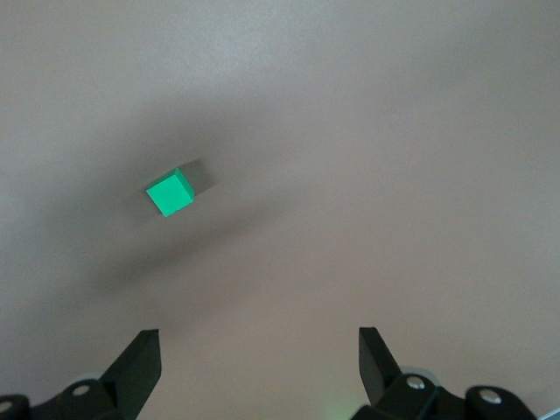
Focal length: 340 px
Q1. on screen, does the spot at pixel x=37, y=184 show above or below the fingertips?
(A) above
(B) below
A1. A

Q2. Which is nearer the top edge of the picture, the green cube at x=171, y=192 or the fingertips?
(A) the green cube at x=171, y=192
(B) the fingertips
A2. A

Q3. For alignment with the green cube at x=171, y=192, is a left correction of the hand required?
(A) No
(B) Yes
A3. B

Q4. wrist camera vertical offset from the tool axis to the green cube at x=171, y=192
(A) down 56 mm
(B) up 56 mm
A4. B

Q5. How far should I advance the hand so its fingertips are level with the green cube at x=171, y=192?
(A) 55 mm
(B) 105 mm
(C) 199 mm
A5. C

